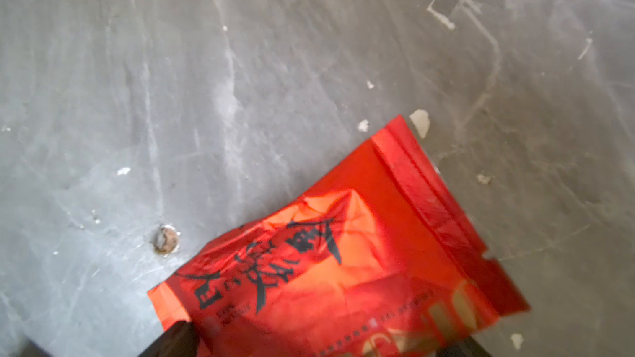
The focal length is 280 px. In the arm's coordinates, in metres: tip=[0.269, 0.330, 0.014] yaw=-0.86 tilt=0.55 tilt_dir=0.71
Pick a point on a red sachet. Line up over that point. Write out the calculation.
Red sachet: pixel (335, 262)
Spot straight below the gripper: (313, 336)
Gap right in the image ≈ 0.006 m
Gap up in the image ≈ 0.027 m
Image right, in the arm's axes = (cos(yaw), sin(yaw)) = (cos(-0.86), sin(-0.86)) = (0.652, -0.758)
Image up, in the arm's axes = (-sin(yaw), cos(yaw)) = (0.758, 0.652)
Move = gap right × image right + gap up × image up = 0.006 × (0.652, -0.758) + 0.027 × (0.758, 0.652) = (0.024, 0.013) m
Goal = tip + move = (0.269, 0.330) + (0.024, 0.013) = (0.293, 0.343) m
Length of the move = √(0.024² + 0.013²) = 0.027 m
Lined up before the move (within 0.02 m)? 0.027 ≥ 0.02, so no
